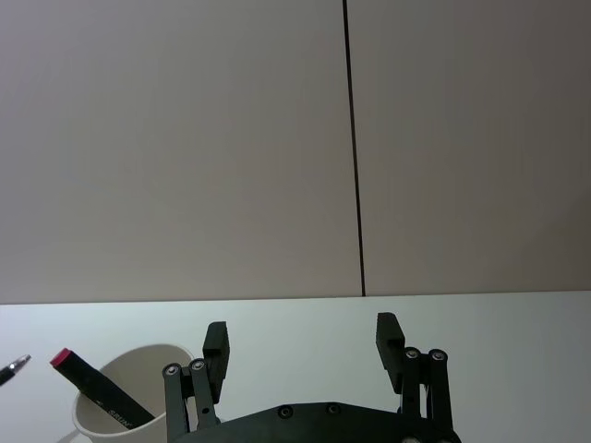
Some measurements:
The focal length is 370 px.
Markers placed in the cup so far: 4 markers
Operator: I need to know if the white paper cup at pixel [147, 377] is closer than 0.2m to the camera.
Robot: No
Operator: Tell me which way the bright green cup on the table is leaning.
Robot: The cup on the table isn't bright green; it is white or cream.
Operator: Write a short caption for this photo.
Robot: Gripper beside a cup holding a marker
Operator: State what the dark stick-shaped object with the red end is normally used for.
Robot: Writing or drawing
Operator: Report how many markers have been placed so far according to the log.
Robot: 4 markers
